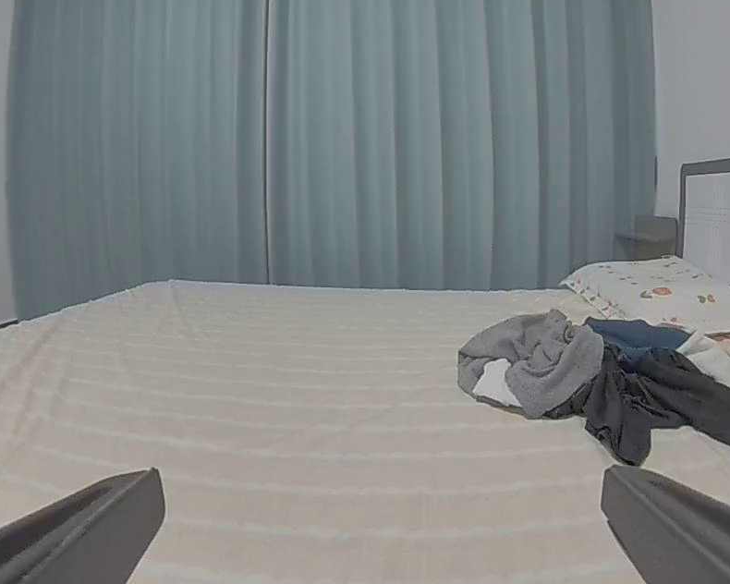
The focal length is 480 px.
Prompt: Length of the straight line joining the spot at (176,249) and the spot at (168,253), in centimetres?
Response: 5.3 cm

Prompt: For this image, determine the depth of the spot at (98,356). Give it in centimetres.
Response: 94.8 cm

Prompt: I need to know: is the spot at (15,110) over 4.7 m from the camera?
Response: no

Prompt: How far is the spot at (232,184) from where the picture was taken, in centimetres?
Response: 209.6 cm

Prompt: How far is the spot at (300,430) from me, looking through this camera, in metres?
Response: 0.684 m

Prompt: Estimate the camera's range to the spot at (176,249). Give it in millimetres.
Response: 2211 mm

